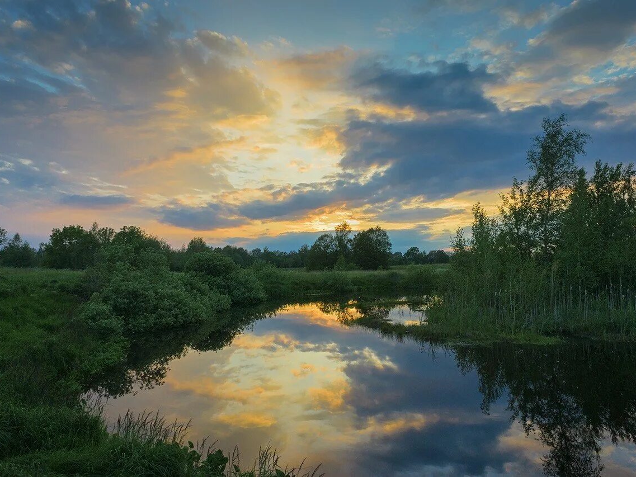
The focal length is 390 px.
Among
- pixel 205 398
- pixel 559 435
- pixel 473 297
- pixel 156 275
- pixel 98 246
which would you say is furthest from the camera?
pixel 98 246

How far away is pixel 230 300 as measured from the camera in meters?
36.4

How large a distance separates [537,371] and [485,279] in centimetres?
830

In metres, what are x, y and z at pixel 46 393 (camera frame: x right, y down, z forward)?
(-6.95, 3.99, 10.18)

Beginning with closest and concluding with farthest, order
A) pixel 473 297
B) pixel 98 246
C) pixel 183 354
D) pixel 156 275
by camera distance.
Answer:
pixel 183 354 < pixel 473 297 < pixel 156 275 < pixel 98 246

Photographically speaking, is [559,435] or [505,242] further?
[505,242]

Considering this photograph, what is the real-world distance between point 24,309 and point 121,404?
32.0ft

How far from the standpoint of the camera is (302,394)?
12576mm

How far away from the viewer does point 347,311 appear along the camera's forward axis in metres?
32.3

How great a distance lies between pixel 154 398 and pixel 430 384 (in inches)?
346

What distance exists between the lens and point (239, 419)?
1054 centimetres

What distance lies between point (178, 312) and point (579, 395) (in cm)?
2119

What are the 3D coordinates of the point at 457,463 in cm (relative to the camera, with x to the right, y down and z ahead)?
(285, 462, 800)

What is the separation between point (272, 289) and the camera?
46.7 m

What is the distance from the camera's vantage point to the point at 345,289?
51.5m

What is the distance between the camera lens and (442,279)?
26.3 metres

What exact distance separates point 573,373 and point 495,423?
5168 mm

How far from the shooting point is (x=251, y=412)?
10980 millimetres

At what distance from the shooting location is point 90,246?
4616 centimetres

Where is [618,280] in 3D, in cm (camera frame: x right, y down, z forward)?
(1613, 226, 2088)

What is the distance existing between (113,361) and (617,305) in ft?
79.6

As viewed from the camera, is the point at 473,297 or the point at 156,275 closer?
the point at 473,297

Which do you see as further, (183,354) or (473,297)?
(473,297)
